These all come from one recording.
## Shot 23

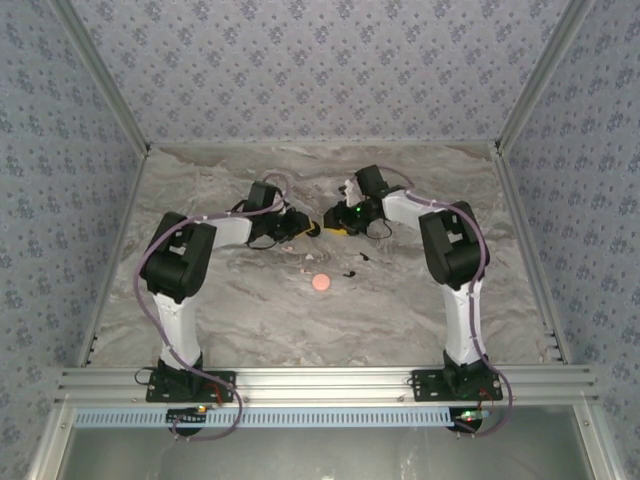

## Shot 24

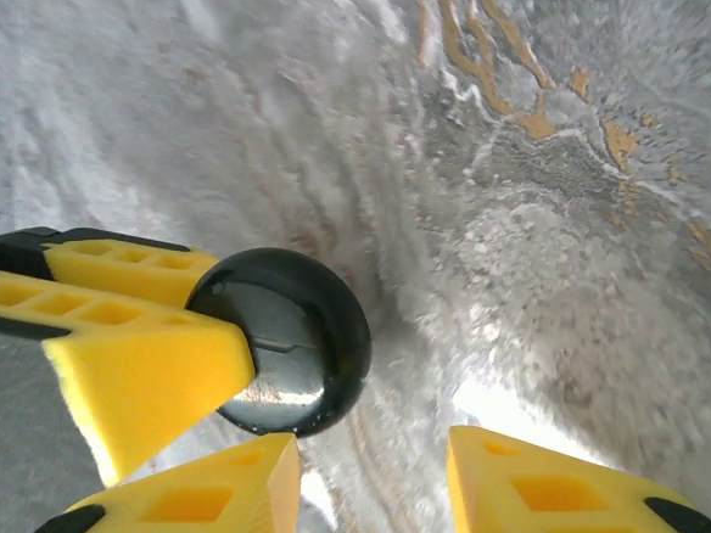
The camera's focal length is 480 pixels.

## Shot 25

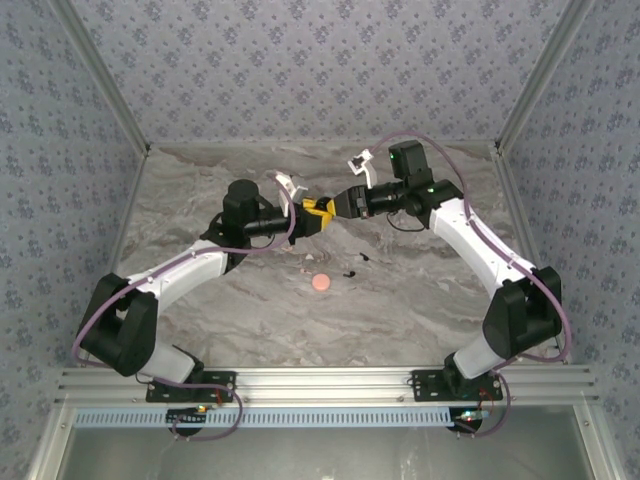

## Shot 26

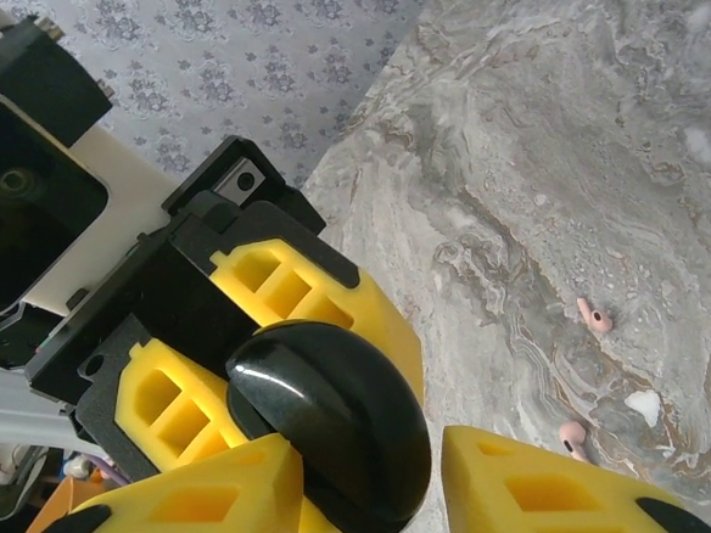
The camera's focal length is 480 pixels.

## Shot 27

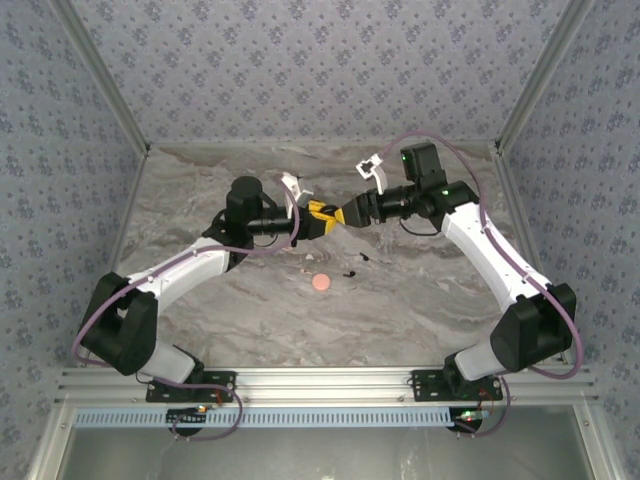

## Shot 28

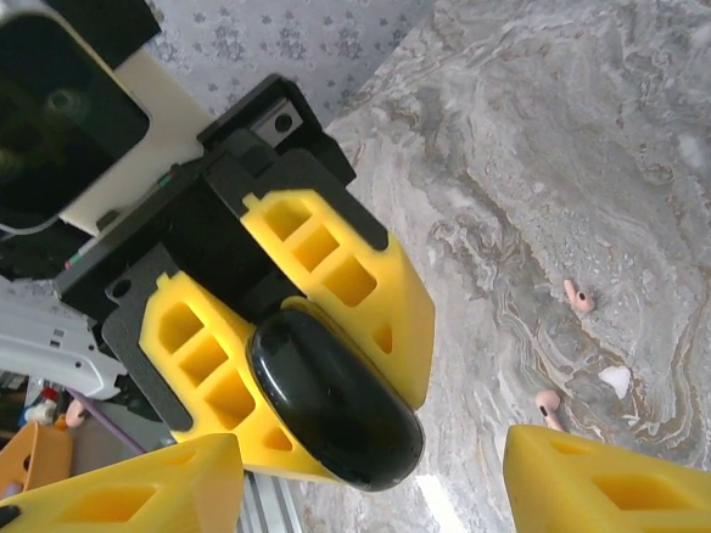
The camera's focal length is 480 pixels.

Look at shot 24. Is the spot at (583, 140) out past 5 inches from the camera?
no
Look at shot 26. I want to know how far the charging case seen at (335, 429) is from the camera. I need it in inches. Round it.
3
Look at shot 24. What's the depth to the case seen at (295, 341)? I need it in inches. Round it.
4
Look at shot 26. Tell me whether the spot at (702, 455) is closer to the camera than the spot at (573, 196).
yes
